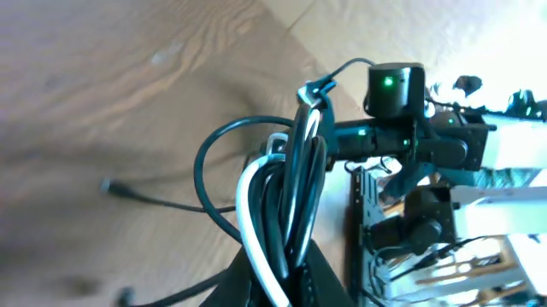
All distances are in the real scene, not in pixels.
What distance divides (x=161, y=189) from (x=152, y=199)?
0.66 inches

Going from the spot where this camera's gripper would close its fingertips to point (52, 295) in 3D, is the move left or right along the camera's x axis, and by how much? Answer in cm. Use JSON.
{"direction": "left", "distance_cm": 16.5}

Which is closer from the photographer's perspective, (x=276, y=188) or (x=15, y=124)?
(x=276, y=188)

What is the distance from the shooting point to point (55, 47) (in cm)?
31.6

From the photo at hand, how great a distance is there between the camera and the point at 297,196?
81 mm

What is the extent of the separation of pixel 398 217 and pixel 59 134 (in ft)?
1.497

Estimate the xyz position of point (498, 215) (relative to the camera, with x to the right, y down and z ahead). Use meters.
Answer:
(0.286, 0.078, 0.353)

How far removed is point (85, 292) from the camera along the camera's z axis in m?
0.217

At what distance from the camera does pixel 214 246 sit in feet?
1.034

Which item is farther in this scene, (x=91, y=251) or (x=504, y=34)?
(x=504, y=34)

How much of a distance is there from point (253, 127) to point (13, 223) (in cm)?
33.9

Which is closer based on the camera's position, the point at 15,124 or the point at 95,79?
the point at 15,124

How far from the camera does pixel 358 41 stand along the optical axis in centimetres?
79.9

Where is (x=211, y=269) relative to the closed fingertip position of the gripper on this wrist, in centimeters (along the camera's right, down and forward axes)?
(-6.9, 9.0, 20.3)

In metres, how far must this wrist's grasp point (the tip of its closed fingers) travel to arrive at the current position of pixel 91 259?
0.213

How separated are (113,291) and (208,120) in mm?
258

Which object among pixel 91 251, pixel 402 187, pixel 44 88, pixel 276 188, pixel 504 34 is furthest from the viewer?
pixel 504 34

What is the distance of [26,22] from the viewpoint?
1.011ft

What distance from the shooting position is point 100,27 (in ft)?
1.239

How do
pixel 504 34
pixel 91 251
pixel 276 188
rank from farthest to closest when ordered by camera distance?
pixel 504 34 > pixel 91 251 > pixel 276 188

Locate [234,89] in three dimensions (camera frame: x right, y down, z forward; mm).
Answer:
(-78, -122, 518)

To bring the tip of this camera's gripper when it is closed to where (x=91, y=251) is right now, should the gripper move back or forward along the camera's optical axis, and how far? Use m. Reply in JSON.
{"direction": "forward", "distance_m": 0.140}

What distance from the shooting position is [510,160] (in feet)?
1.062

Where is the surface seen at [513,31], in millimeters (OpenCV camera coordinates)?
(597, -310, 692)

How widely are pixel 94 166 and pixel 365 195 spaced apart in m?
0.463

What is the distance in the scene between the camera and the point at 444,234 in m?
0.380

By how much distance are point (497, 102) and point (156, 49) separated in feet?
1.579
